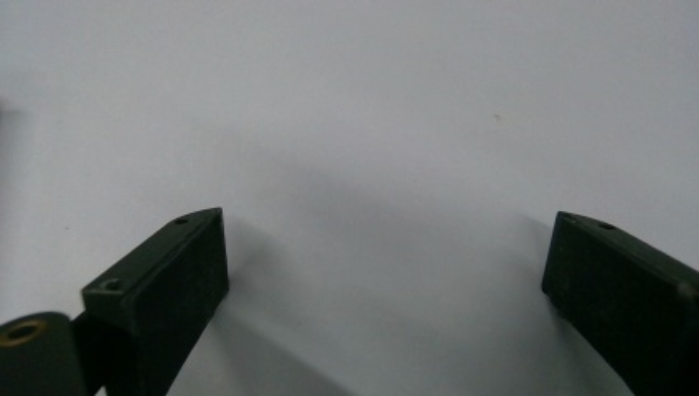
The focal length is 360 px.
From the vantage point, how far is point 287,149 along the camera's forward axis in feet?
0.388

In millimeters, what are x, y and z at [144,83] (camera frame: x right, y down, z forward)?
(-76, -42, 132)

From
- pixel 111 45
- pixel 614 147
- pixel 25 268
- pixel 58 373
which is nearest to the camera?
pixel 58 373

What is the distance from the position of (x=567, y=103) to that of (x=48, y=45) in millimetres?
201

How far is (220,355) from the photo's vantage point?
0.089m

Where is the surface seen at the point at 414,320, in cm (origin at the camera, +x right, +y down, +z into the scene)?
(1.7, 3.2, 9.4)

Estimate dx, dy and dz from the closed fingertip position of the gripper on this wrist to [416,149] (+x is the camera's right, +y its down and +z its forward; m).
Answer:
(0.013, -0.023, 0.006)

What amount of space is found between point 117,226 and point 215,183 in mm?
30

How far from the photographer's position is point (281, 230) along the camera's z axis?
10.5cm

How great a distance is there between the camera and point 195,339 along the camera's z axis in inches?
2.77

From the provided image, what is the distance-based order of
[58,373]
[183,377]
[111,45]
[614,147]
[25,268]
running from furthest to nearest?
[111,45], [614,147], [25,268], [183,377], [58,373]

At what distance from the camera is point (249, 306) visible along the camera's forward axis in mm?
95

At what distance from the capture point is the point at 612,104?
0.421 feet

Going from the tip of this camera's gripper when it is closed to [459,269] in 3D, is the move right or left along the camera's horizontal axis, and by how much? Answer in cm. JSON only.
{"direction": "right", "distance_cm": 2.2}

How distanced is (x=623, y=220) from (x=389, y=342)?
3.15 inches

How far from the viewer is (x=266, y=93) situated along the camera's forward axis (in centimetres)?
13.0

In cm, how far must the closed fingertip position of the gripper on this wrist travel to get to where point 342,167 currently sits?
2.0

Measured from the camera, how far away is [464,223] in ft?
0.350

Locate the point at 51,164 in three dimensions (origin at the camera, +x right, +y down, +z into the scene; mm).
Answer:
(-96, -11, 115)

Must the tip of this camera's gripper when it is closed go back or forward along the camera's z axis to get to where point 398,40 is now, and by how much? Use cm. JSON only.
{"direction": "forward", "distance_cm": 3.1}

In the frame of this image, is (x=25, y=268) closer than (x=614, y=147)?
Yes

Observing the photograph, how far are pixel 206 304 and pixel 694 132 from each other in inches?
6.39

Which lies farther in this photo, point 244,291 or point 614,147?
point 614,147

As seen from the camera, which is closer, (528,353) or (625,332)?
(625,332)

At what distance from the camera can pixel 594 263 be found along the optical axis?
0.069 m
